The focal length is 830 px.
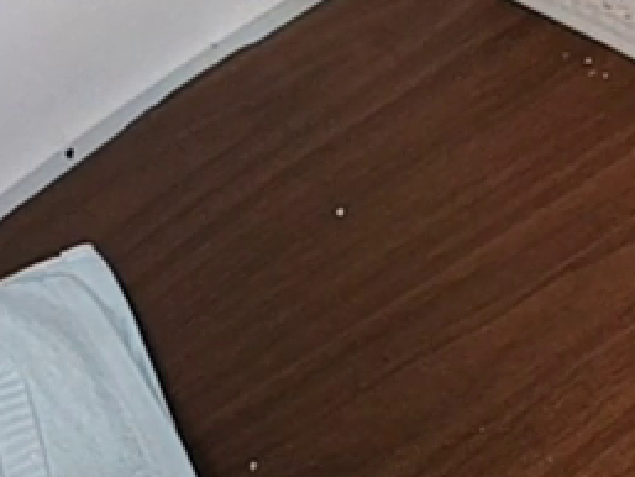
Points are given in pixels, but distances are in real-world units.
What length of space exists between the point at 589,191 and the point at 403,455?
141 millimetres

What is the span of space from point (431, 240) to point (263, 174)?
0.096 metres

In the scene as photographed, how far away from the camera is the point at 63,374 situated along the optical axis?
33.8cm

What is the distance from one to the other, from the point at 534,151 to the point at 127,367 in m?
0.205

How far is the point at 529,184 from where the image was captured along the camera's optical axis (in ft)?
1.184

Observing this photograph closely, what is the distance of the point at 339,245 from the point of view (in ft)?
1.225

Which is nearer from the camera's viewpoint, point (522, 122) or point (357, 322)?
point (357, 322)

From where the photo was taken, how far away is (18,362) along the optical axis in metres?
0.340

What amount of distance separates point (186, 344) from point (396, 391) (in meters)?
0.100

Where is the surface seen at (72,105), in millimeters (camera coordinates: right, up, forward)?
(-144, 79, 472)

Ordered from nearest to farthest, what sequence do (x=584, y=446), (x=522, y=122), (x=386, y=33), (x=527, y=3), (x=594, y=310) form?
1. (x=584, y=446)
2. (x=594, y=310)
3. (x=522, y=122)
4. (x=527, y=3)
5. (x=386, y=33)

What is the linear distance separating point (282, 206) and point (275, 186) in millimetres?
14

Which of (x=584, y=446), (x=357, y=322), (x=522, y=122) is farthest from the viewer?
(x=522, y=122)

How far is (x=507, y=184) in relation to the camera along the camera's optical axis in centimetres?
36.4

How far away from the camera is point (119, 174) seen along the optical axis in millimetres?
439

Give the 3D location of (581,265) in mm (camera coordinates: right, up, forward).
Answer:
(109, -11, 333)

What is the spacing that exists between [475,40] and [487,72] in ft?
0.082

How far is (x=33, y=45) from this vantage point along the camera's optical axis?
433 millimetres

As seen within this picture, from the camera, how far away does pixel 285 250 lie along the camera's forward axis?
38.0cm

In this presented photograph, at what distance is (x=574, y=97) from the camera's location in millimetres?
379

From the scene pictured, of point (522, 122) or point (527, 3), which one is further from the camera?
point (527, 3)

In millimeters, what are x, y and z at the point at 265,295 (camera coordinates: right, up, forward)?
(-23, -25, 371)
